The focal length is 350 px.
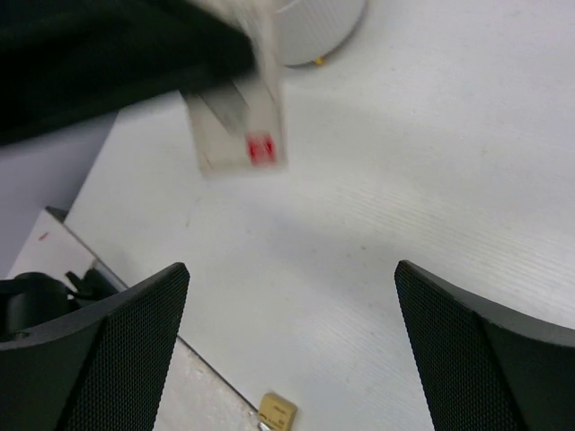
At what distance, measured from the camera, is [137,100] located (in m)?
0.096

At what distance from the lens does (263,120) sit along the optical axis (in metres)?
0.112

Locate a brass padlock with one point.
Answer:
[277,410]

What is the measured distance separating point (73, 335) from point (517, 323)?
0.101 metres

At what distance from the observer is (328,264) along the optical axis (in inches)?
13.57

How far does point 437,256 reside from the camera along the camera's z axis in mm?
299

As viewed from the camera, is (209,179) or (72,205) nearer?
(209,179)

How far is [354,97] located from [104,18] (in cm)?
32.1

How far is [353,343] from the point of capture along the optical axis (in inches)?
12.37

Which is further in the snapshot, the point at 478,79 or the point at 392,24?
the point at 392,24

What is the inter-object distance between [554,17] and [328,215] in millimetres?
261

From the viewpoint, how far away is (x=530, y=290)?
10.33 inches

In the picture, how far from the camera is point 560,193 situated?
0.269m

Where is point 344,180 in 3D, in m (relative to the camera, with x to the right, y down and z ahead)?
(0.051, -0.041, 0.359)

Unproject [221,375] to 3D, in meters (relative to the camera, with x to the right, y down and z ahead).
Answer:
(-0.077, 0.164, 0.372)

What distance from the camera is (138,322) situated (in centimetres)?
10.2

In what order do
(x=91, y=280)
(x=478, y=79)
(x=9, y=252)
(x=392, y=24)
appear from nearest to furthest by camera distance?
(x=478, y=79)
(x=392, y=24)
(x=91, y=280)
(x=9, y=252)

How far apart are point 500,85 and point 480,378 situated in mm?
309
